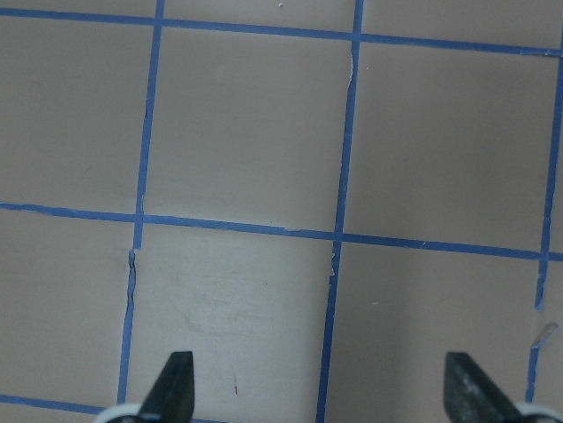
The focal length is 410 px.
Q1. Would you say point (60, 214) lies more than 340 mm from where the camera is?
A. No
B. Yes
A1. B.

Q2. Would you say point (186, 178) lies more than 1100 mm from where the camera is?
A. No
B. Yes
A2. A.

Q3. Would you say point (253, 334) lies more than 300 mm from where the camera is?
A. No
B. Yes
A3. B.

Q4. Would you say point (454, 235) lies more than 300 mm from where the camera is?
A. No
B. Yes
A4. B.

